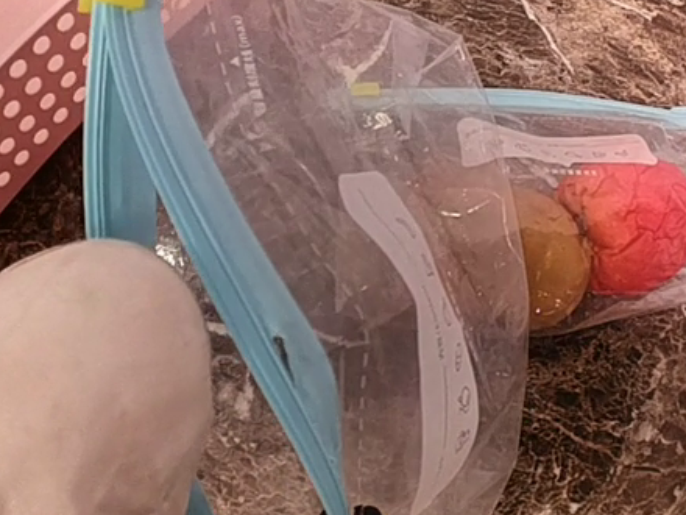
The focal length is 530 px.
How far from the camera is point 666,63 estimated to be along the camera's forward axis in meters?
0.279

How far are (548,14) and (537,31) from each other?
1.8 centimetres

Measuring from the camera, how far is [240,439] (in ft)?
0.739

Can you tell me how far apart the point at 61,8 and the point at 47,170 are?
3.91 inches

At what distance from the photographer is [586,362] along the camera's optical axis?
0.234 m

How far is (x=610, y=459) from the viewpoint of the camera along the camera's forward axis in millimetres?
221

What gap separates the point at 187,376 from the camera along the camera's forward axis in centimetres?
6.6

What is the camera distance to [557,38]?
0.281 metres

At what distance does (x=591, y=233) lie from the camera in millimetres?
194

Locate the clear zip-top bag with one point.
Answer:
(395, 289)

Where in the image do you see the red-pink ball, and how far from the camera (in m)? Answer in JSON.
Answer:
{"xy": [643, 227], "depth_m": 0.188}

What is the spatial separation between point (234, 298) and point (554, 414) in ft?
0.673

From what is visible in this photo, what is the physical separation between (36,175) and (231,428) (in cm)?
17.2

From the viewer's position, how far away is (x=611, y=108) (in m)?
0.243

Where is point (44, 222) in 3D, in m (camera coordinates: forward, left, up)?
(0.251, 0.157, 0.018)

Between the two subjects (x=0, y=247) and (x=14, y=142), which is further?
(x=0, y=247)

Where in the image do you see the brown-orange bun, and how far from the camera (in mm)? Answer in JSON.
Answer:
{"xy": [551, 258], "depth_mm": 188}

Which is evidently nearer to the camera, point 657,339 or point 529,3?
point 657,339

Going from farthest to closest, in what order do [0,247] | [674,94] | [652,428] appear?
[674,94]
[0,247]
[652,428]

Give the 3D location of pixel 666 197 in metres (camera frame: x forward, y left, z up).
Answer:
(0.188, -0.131, 0.024)
